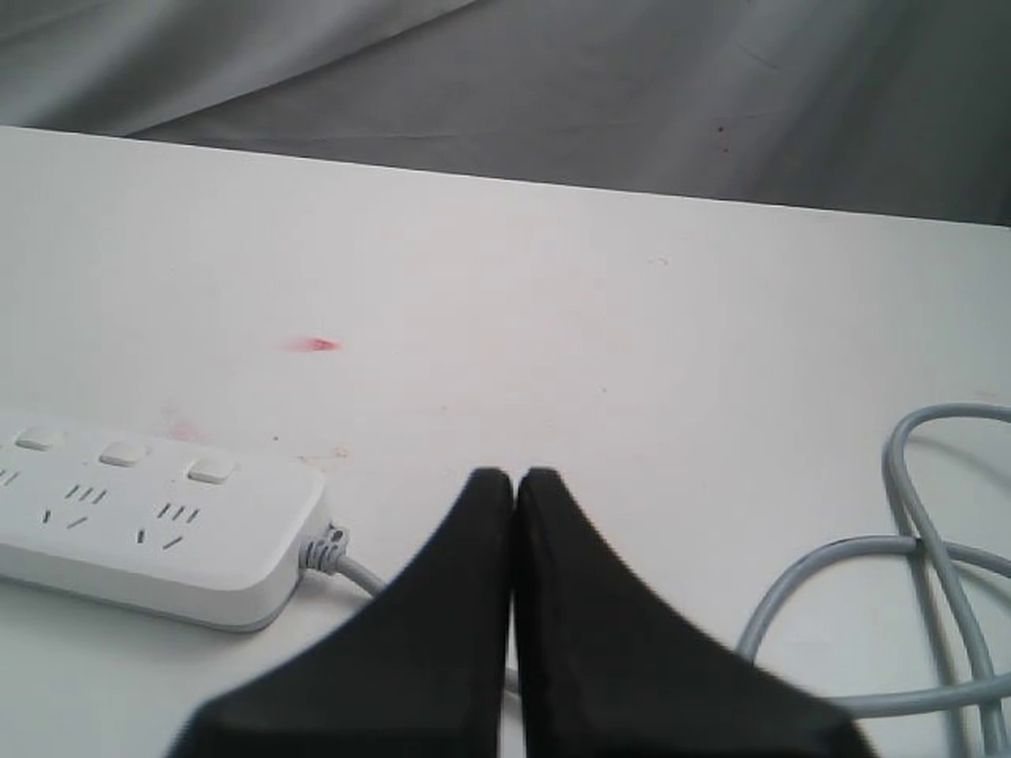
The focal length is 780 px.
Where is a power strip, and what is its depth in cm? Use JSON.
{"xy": [166, 528], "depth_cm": 30.8}
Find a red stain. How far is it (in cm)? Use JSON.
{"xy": [307, 343], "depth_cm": 47.2}
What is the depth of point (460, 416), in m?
0.421
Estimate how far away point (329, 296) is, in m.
0.519
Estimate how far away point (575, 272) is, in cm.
55.6
